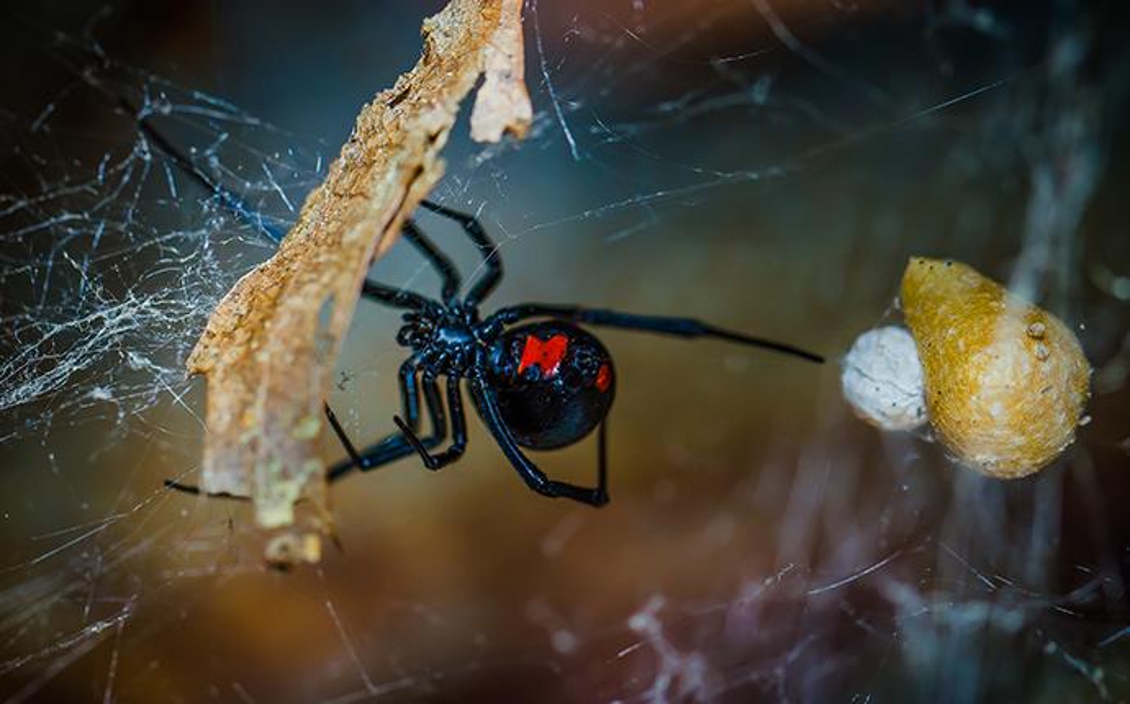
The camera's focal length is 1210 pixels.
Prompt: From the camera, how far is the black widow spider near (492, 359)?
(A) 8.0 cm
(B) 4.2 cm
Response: A

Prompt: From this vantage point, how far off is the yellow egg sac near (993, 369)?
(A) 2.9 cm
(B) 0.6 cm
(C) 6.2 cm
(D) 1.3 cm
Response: C

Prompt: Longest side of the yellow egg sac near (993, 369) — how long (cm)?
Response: 1.3 cm

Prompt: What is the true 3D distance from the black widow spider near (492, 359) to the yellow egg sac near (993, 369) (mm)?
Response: 32 mm

